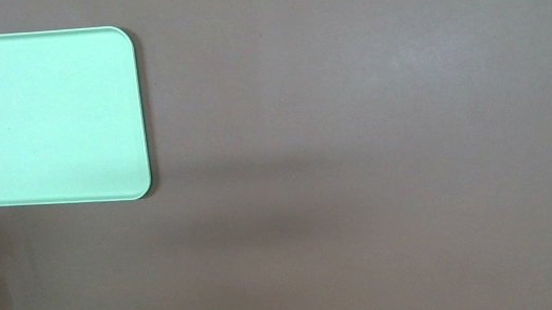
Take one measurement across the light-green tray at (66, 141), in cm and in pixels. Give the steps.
Real size: about 27.2 cm
Opposite edges: (60, 30), (69, 203)
Size in the image = sqrt((69 - 60)^2 + (203 - 30)^2) = 173 px
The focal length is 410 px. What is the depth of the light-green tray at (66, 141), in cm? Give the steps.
Depth = focal length * real size / size in the image = 410 * 27.2 / 173 = 64.5 cm
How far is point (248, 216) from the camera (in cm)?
65.0
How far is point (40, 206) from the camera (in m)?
0.669
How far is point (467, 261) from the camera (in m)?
0.639
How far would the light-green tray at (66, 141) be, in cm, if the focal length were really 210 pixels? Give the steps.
Depth = focal length * real size / size in the image = 210 * 27.2 / 173 = 33.0 cm
